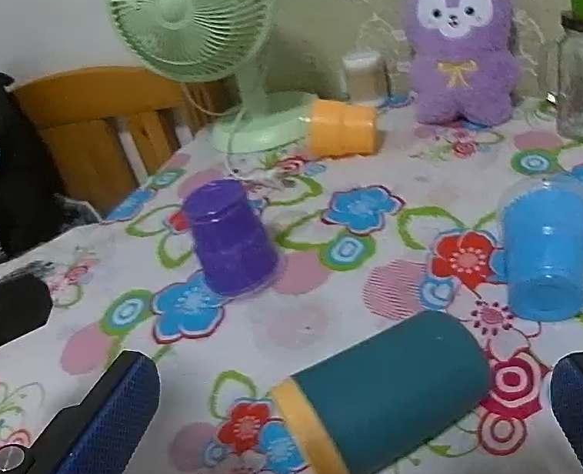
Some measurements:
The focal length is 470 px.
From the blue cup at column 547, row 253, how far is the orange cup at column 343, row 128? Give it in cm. Roughly 29.4 centimetres.
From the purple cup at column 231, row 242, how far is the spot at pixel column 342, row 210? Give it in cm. Roughly 13.6 centimetres.
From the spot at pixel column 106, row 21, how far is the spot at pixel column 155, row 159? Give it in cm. Roughly 29.5 centimetres.
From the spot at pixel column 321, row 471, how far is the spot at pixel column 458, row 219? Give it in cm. Roughly 26.3 centimetres.
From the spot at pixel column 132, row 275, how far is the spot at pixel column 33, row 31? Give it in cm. Roughly 78.0 centimetres.
